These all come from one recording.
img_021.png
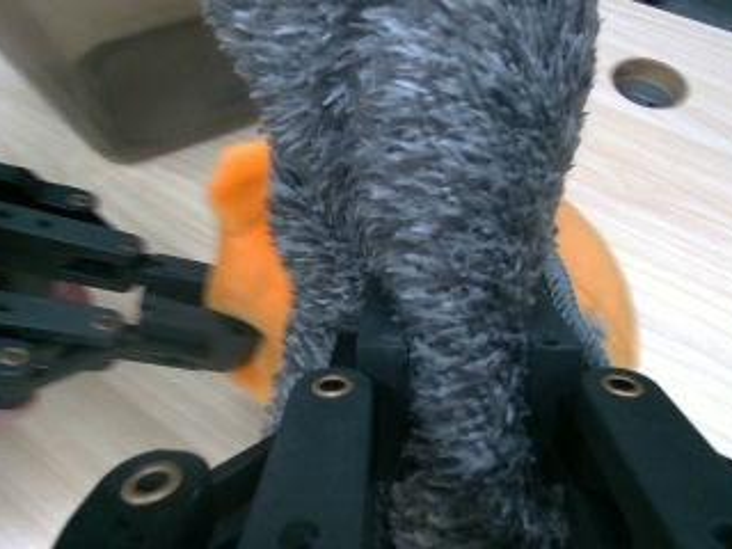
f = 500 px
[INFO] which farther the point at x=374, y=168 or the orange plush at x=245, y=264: the orange plush at x=245, y=264
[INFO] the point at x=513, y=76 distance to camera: 68 millimetres
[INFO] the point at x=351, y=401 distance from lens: 67 millimetres
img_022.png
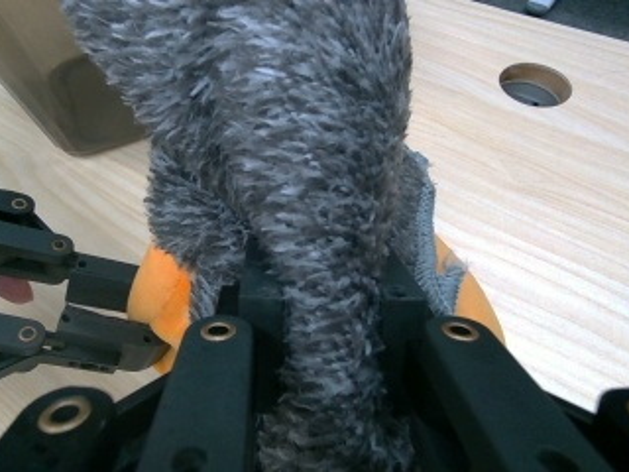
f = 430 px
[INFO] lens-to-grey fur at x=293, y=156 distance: 76 millimetres
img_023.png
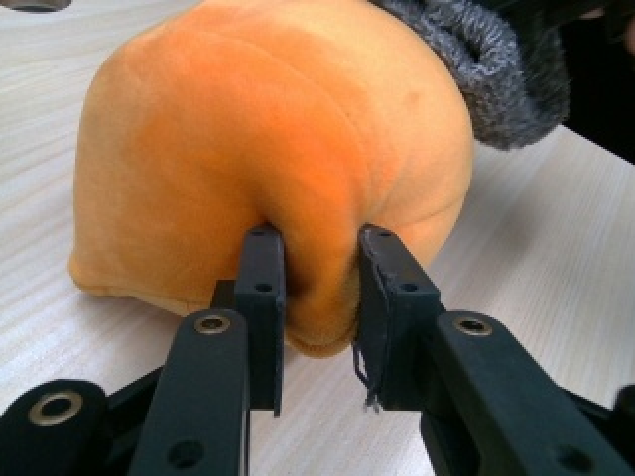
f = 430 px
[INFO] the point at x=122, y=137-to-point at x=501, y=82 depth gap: 72 millimetres
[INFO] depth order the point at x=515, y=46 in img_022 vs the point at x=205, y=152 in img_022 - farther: the point at x=515, y=46 in img_022
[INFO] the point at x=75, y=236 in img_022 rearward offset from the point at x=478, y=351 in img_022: 184 millimetres
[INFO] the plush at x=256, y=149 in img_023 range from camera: 87 millimetres
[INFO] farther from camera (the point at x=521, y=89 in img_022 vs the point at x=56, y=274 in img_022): the point at x=521, y=89 in img_022
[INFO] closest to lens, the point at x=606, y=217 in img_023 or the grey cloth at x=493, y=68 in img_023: the grey cloth at x=493, y=68 in img_023
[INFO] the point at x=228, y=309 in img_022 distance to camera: 85 millimetres
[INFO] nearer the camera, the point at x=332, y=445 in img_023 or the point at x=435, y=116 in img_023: the point at x=435, y=116 in img_023
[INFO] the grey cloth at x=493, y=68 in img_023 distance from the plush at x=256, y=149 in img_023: 118 millimetres
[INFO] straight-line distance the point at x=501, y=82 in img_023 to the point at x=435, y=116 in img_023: 64 millimetres
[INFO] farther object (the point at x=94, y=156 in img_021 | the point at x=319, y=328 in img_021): the point at x=94, y=156 in img_021
